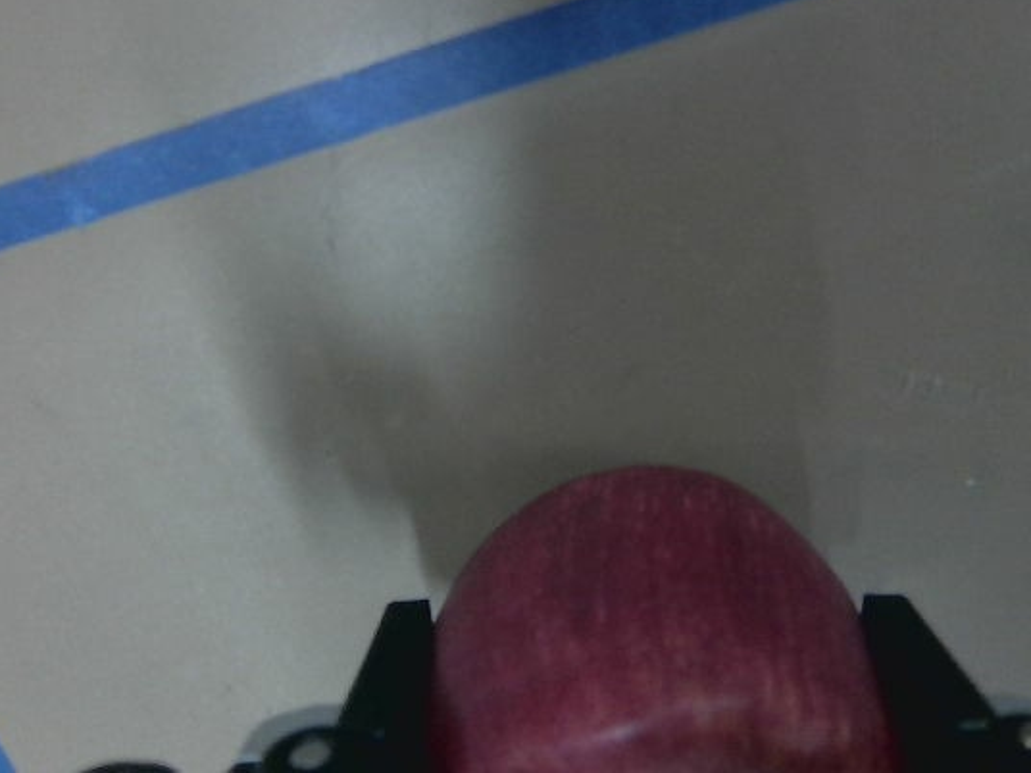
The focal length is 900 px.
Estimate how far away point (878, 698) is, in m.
0.129
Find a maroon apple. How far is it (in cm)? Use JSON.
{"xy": [643, 627], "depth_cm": 12.7}
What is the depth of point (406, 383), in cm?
16.8
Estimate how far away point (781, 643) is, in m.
0.128
